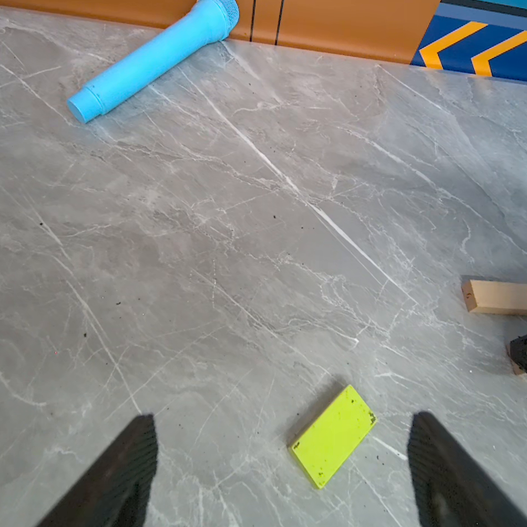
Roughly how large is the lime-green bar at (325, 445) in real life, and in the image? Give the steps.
Actual size ≈ 6.0 cm
Opposite edges: (304, 469), (365, 403)
Size in pixels = √((365 − 304)² + (469 − 403)²) = 90 px
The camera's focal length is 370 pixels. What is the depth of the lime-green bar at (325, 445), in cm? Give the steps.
Depth = focal length × actual size / size in pixels = 370 × 6.0 / 90 = 24.7 cm
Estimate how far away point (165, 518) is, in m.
0.233
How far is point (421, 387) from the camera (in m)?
0.300
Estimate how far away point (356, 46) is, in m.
0.532
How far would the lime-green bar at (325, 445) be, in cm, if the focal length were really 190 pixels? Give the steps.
Depth = focal length × actual size / size in pixels = 190 × 6.0 / 90 = 12.7 cm
